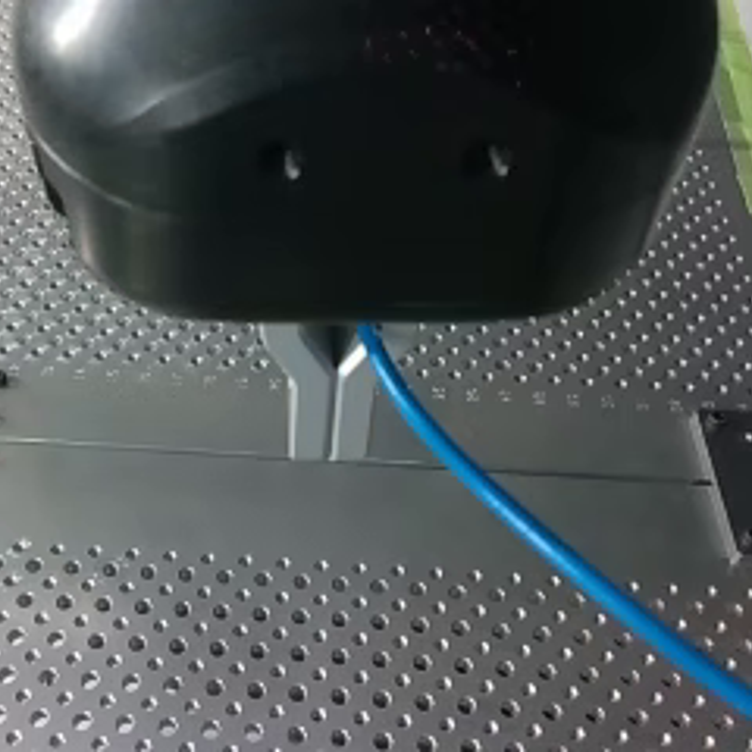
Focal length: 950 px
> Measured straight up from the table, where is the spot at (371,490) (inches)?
0.0 inches.
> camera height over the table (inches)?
17.2 inches.
